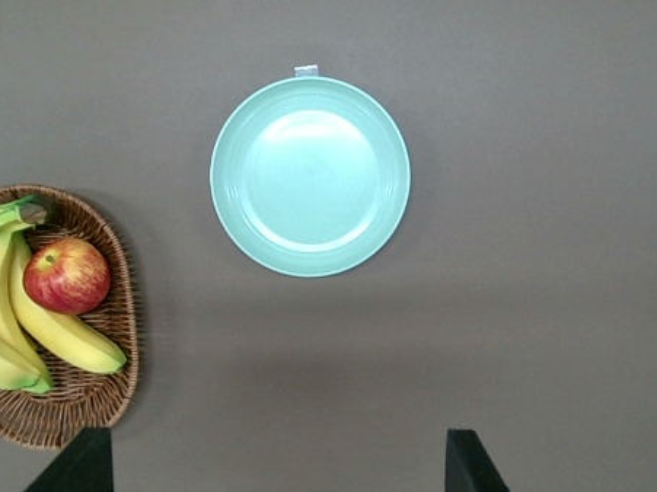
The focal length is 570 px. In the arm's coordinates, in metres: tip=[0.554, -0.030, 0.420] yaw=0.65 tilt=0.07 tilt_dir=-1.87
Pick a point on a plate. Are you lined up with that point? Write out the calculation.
Plate: at (309, 159)
Spot straight below the gripper: (328, 237)
Gap right in the image ≈ -0.018 m
Gap up in the image ≈ 0.078 m
Image right, in the arm's axes = (cos(yaw), sin(yaw)) = (cos(0.65), sin(0.65)) = (0.796, 0.605)
Image up, in the arm's axes = (-sin(yaw), cos(yaw)) = (-0.605, 0.796)
Move = gap right × image right + gap up × image up = -0.018 × (0.796, 0.605) + 0.078 × (-0.605, 0.796) = (-0.062, 0.051) m
Target = tip + move = (0.554, -0.030) + (-0.062, 0.051) = (0.492, 0.021) m
Length of the move = √((-0.062)² + 0.051²) = 0.080 m
Lined up (within 0.02 m)? 0.080 ≥ 0.02, so no
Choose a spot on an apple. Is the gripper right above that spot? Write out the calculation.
Apple: at (67, 275)
Spot straight below the gripper: (328, 237)
Gap right in the image ≈ -0.245 m
Gap up in the image ≈ -0.027 m
Image right, in the arm's axes = (cos(yaw), sin(yaw)) = (cos(0.65), sin(0.65)) = (0.796, 0.605)
Image up, in the arm's axes = (-sin(yaw), cos(yaw)) = (-0.605, 0.796)
Move = gap right × image right + gap up × image up = -0.245 × (0.796, 0.605) + (-0.027) × (-0.605, 0.796) = (-0.179, -0.170) m
Target = tip + move = (0.554, -0.030) + (-0.179, -0.170) = (0.375, -0.200) m
Length of the move = √((-0.179)² + (-0.170)²) = 0.247 m
Lined up (within 0.02 m)? 0.247 ≥ 0.02, so no
